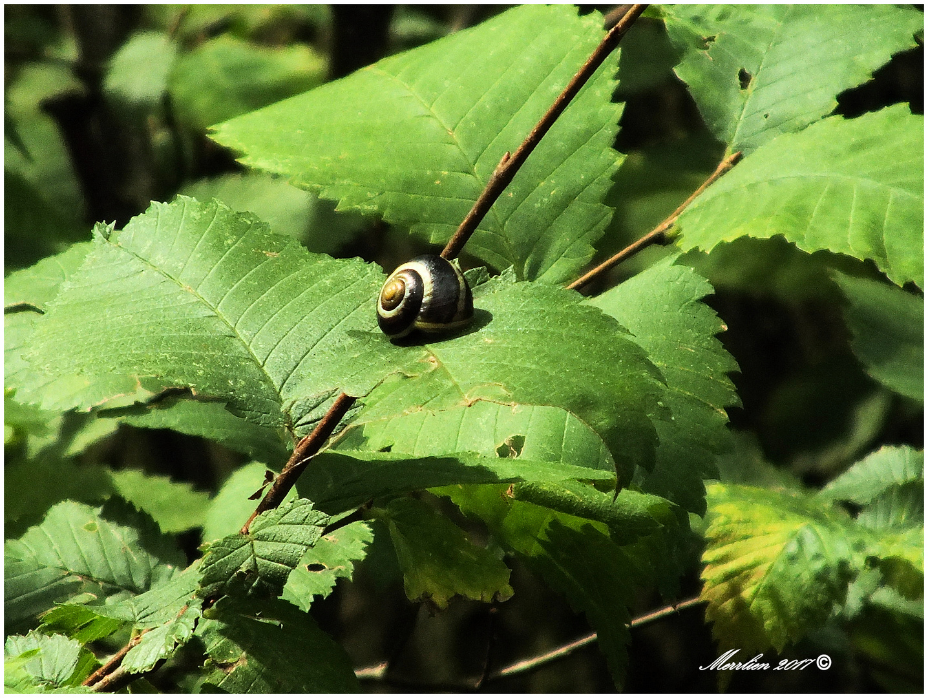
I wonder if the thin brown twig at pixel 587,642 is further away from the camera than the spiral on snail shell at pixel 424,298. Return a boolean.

True

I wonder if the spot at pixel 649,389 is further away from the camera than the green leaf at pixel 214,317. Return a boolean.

False

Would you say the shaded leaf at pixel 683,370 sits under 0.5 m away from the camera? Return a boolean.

True

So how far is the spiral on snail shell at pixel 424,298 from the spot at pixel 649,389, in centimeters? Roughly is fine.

6 cm

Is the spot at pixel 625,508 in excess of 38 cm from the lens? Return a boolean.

False

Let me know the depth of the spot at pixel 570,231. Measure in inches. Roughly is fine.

12 in

